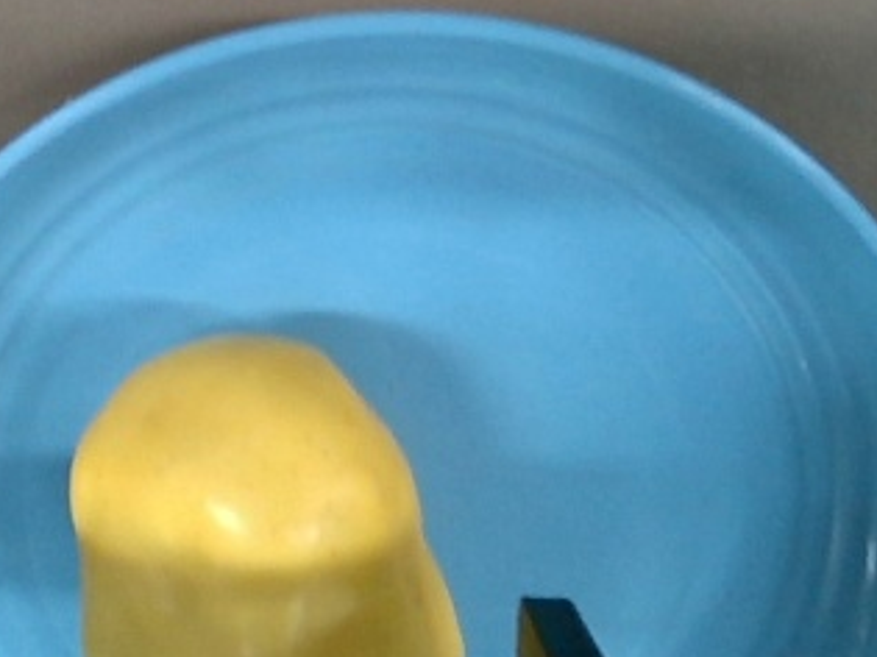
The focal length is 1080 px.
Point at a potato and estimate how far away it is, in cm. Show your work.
Position in the image: (260, 627)
Edge pixels: (81, 622), (447, 588)
Size in pixels = sqrt((447 - 81)**2 + (622 - 588)**2) = 368 px
Real size ~ 5.7 cm
Depth = focal length * real size / size in pixels = 1080 * 5.7 / 368 = 16.7 cm
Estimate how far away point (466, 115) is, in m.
0.176
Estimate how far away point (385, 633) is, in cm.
15.7
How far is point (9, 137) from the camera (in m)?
0.191
